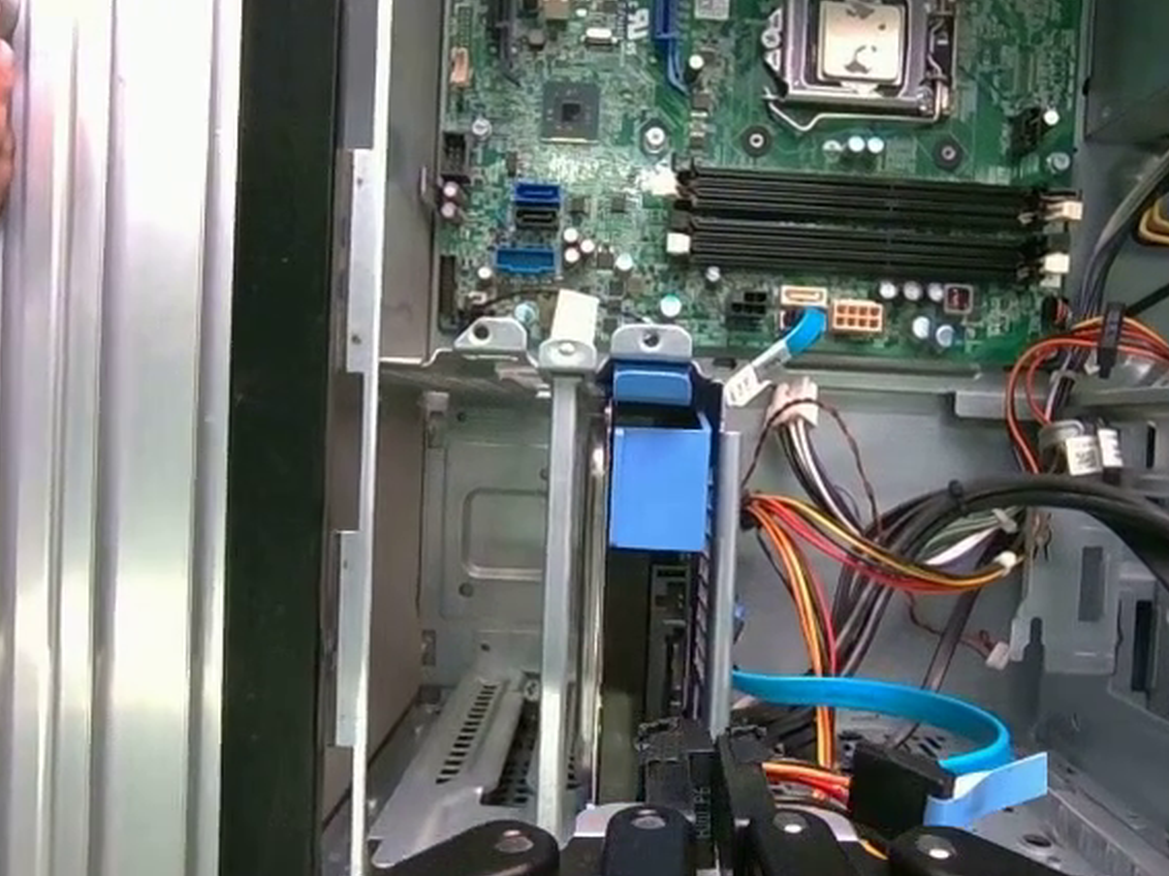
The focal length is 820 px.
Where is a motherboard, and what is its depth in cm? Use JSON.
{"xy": [713, 141], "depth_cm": 31.7}
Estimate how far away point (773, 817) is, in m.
0.119
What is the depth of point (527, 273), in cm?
31.3
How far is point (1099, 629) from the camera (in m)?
0.284
